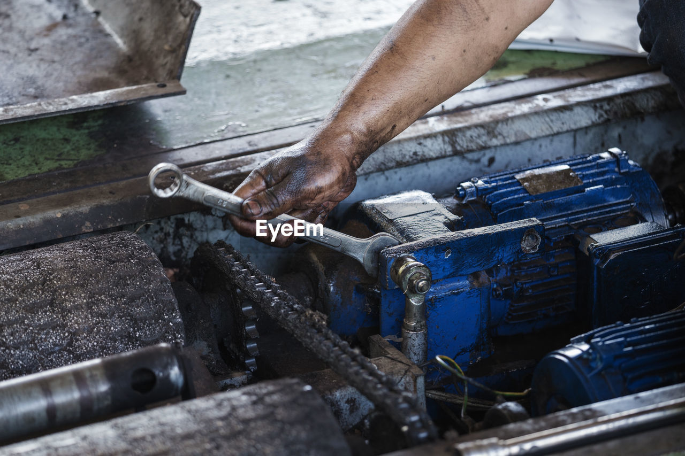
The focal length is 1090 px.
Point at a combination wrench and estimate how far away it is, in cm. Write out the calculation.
Location: (234, 204)
Opposite edges: (148, 175), (378, 253)
Size in pixels = sqrt((378 - 148)**2 + (253 - 175)**2) = 243 px
Physical size ~ 28.7 cm
Distance = focal length * physical size / size in pixels = 1090 * 28.7 / 243 = 128.7 cm
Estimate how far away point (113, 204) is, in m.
1.469
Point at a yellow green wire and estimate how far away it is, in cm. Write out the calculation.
Location: (471, 380)
Opposite edges: (435, 360), (526, 395)
Size in pixels = sqrt((526 - 435)**2 + (395 - 360)**2) = 97 px
Physical size ~ 11.1 cm
Distance = focal length * physical size / size in pixels = 1090 * 11.1 / 97 = 124.7 cm
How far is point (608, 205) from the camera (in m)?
1.512
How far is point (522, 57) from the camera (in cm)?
199.0
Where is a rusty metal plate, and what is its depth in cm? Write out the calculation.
Location: (548, 179)
Opposite edges: (517, 180), (579, 177)
Size in pixels = sqrt((579 - 517)**2 + (180 - 177)**2) = 62 px
Physical size ~ 8.6 cm
Distance = focal length * physical size / size in pixels = 1090 * 8.6 / 62 = 151.2 cm
